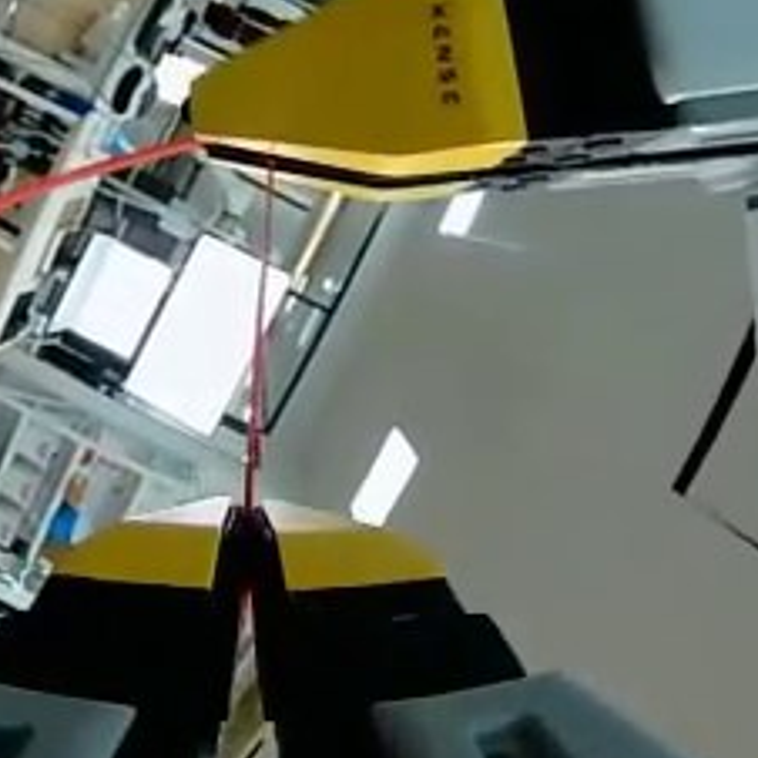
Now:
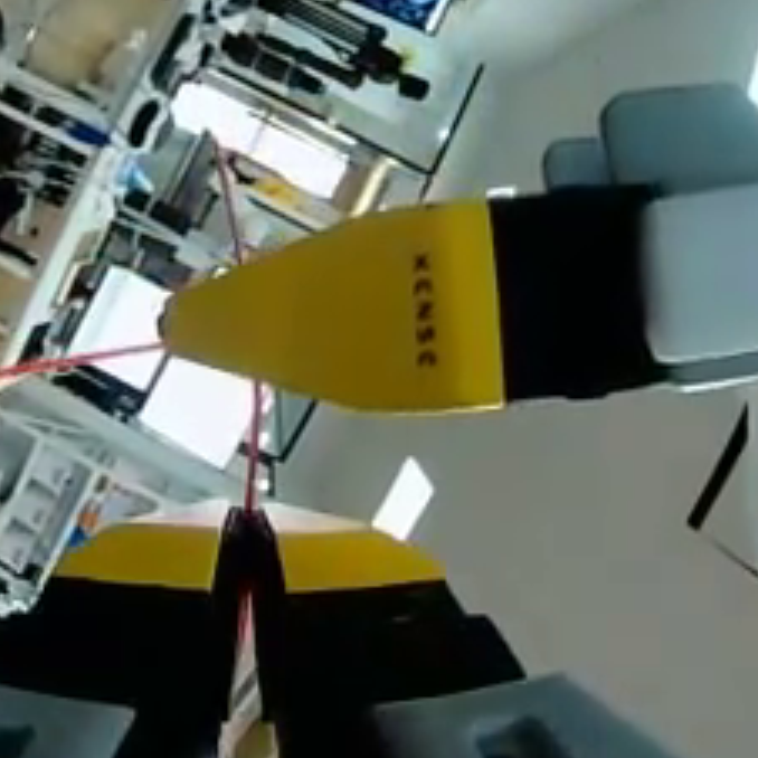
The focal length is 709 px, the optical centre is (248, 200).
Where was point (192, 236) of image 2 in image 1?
[176, 205]
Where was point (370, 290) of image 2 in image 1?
[389, 44]
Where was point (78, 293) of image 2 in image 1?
[63, 261]
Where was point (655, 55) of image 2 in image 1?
hidden
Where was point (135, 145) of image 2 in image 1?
[119, 111]
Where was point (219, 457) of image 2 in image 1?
[204, 426]
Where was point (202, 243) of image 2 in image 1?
[186, 212]
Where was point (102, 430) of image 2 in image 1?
[87, 404]
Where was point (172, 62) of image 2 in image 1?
[156, 28]
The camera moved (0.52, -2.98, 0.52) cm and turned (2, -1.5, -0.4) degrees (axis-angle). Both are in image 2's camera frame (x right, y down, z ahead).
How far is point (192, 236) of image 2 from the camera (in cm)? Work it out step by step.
Match in image 1: (176, 205)
Lens distortion: small
With the camera's turn undone = (176, 205) rotated by (-2, 1.5, 0.4) degrees = (195, 229)
Disparity in y = 229 - 236 = -7 px, too small to triangulate
Depth ~ 320.4 cm
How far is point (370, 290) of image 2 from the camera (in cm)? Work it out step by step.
Match in image 1: (389, 44)
Lens distortion: small
With the camera's turn undone = (389, 44) rotated by (-2, 1.5, 0.4) degrees = (408, 70)
Disparity in y = 70 - 290 = -220 px
Pixels from centre = 70 - 200 = -130 px
Depth = (focal length * move down - pixels from centre * move ahead) / disparity = (709 * (-2.98) - (-130) * 0.52) / (-220) = (-2112.82 - (-67.6)) / (-220) = -2045.22 / (-220) = 9.3 cm
